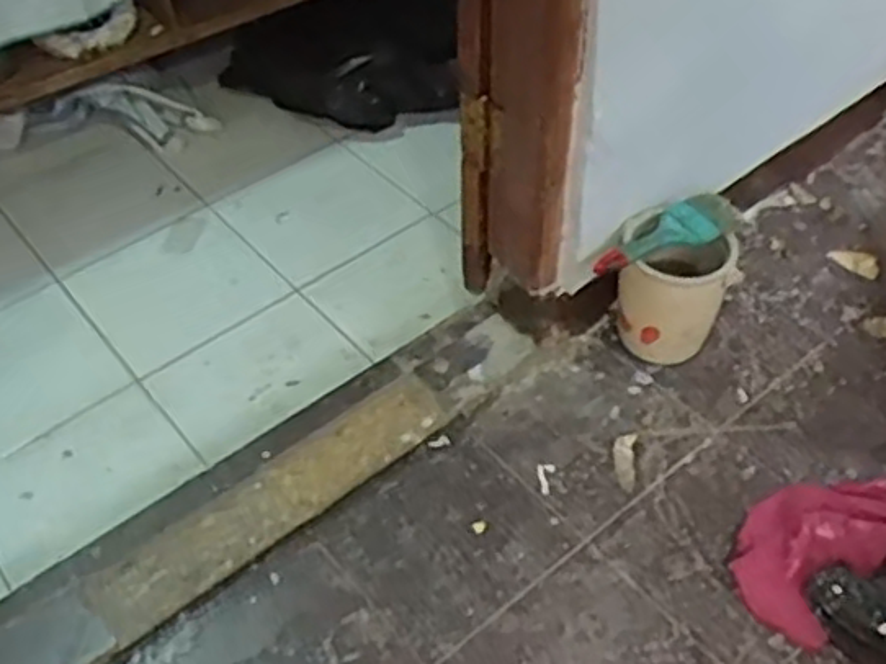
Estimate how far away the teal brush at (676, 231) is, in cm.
124.7
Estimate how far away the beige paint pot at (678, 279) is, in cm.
131.3
